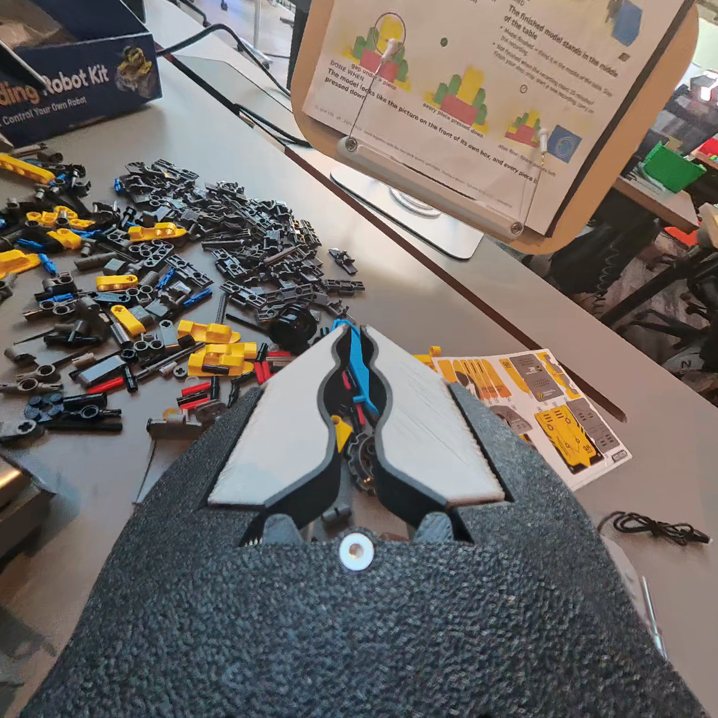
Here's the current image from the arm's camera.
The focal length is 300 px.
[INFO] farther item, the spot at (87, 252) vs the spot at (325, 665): The spot at (87, 252).
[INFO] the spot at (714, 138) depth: 102.6 inches.
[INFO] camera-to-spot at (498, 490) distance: 2.6 inches.
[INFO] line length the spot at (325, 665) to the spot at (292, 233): 12.2 inches.
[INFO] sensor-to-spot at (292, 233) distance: 11.7 inches.
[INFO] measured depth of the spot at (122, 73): 12.1 inches.
